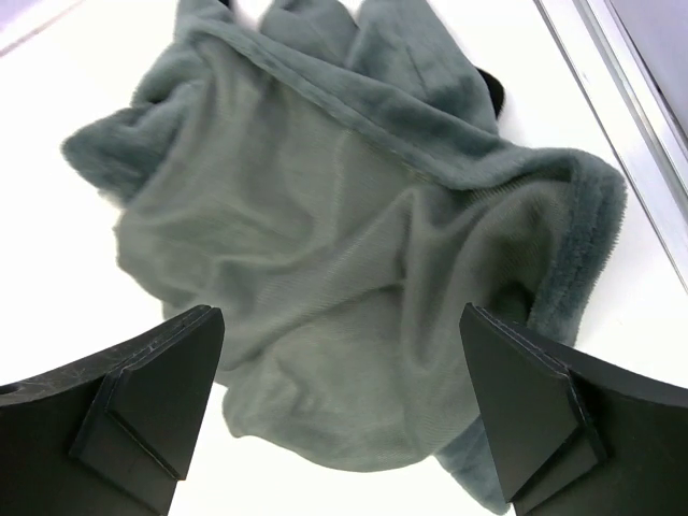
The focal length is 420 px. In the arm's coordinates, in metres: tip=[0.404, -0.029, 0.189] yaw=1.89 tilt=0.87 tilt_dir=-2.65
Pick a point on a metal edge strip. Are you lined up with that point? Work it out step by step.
Metal edge strip: pixel (634, 118)
Spot straight below the gripper: (363, 290)
Error right in the picture ≈ 0.188 m
Error up in the picture ≈ 0.121 m
Picture right, in the arm's axes = (cos(yaw), sin(yaw)) = (cos(1.89), sin(1.89)) = (-0.314, 0.949)
Picture up, in the arm's axes = (-sin(yaw), cos(yaw)) = (-0.949, -0.314)
Move = error right × picture right + error up × picture up = 0.188 × (-0.314, 0.949) + 0.121 × (-0.949, -0.314) = (-0.174, 0.140) m
New position = tip + move = (0.404, -0.029) + (-0.174, 0.140) = (0.230, 0.111) m
Distance to move = √((-0.174)² + 0.140²) = 0.223 m
Lined up (within 0.02 m)? 0.223 ≥ 0.02, so no
